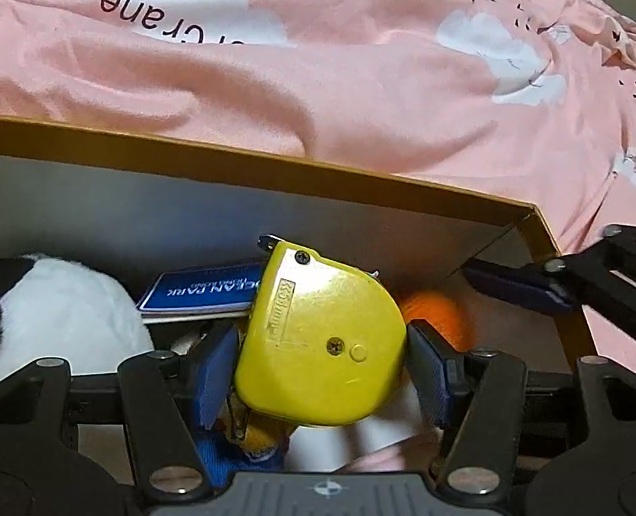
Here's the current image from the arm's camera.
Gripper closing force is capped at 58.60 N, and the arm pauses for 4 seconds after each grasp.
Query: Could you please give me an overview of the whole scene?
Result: A gripper with black fingers and blue pads is around a yellow tape measure above an open box. Inside the box are a white fluffy item with a black patch, a blue item printed with white lettering, and something fuzzy and orange. The box rests against pink fabric with white cloud shapes.
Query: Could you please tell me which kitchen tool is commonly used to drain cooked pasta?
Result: A colander
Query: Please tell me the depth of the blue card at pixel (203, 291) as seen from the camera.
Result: 17.9 centimeters
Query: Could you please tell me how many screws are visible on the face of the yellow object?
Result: There are two screws visible on its face.
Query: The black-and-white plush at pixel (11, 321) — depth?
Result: 12.0 centimeters
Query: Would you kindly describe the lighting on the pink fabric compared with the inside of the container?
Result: Brighter on the fabric, dimmer inside
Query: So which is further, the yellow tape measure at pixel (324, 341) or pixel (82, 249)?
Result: pixel (82, 249)
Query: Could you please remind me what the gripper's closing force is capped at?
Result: The closing force is capped at 58.60 N.
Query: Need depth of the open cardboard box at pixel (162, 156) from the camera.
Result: 13.9 centimeters
